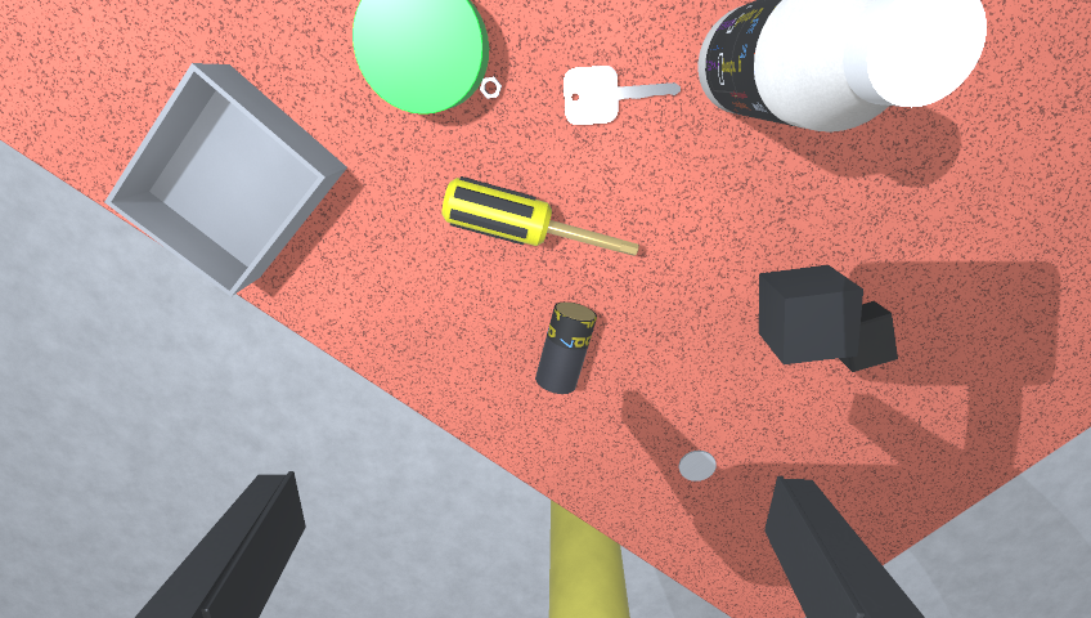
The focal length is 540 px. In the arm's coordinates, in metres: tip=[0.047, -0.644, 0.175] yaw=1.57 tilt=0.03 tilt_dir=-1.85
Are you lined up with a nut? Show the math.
Nut: pixel (484, 90)
Spot straight below the gripper: (549, 231)
Offset right in the image: about -0.035 m
Offset up in the image: about 0.074 m
Image right, in the arm's axes = (cos(yaw), sin(yaw)) = (cos(1.57), sin(1.57)) = (0.001, 1.000)
Image up, in the arm's axes = (-sin(yaw), cos(yaw)) = (-1.000, 0.001)
Move = offset right * image right + offset up * image up = -0.035 * (0.001, 1.000) + 0.074 * (-1.000, 0.001) = (-0.074, -0.035) m
Goal = tip + move = (0.047, -0.644) + (-0.074, -0.035) = (-0.027, -0.679) m
Distance to move = sqrt((-0.074)^2 + (-0.035)^2) = 0.082 m
Lined up (within 0.02 m)? 0.082 >= 0.02, so no
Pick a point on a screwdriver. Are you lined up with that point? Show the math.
Screwdriver: pixel (513, 216)
Spot straight below the gripper: (549, 231)
Offset right in the image: about -0.019 m
Offset up in the image: about 0.014 m
Image right, in the arm's axes = (cos(yaw), sin(yaw)) = (cos(1.57), sin(1.57)) = (0.001, 1.000)
Image up, in the arm's axes = (-sin(yaw), cos(yaw)) = (-1.000, 0.001)
Move = offset right * image right + offset up * image up = -0.019 * (0.001, 1.000) + 0.014 * (-1.000, 0.001) = (-0.014, -0.019) m
Goal = tip + move = (0.047, -0.644) + (-0.014, -0.019) = (0.033, -0.663) m
Distance to move = sqrt((-0.014)^2 + (-0.019)^2) = 0.024 m
Lined up (within 0.02 m)? 0.024 >= 0.02, so no
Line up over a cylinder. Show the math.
Cylinder: pixel (421, 52)
Spot straight below the gripper: (549, 231)
Offset right in the image: about -0.061 m
Offset up in the image: about 0.091 m
Image right, in the arm's axes = (cos(yaw), sin(yaw)) = (cos(1.57), sin(1.57)) = (0.001, 1.000)
Image up, in the arm's axes = (-sin(yaw), cos(yaw)) = (-1.000, 0.001)
Move = offset right * image right + offset up * image up = -0.061 * (0.001, 1.000) + 0.091 * (-1.000, 0.001) = (-0.091, -0.061) m
Goal = tip + move = (0.047, -0.644) + (-0.091, -0.061) = (-0.044, -0.705) m
Distance to move = sqrt((-0.091)^2 + (-0.061)^2) = 0.110 m
Lined up before the move (within 0.02 m)? 0.110 >= 0.02, so no
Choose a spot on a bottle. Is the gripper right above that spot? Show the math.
Bottle: pixel (839, 58)
Spot straight below the gripper: (549, 231)
Offset right in the image: about 0.085 m
Offset up in the image: about 0.087 m
Image right, in the arm's axes = (cos(yaw), sin(yaw)) = (cos(1.57), sin(1.57)) = (0.001, 1.000)
Image up, in the arm's axes = (-sin(yaw), cos(yaw)) = (-1.000, 0.001)
Move = offset right * image right + offset up * image up = 0.085 * (0.001, 1.000) + 0.087 * (-1.000, 0.001) = (-0.087, 0.085) m
Goal = tip + move = (0.047, -0.644) + (-0.087, 0.085) = (-0.040, -0.559) m
Distance to move = sqrt((-0.087)^2 + 0.085^2) = 0.122 m
Lined up (within 0.02 m)? 0.122 >= 0.02, so no
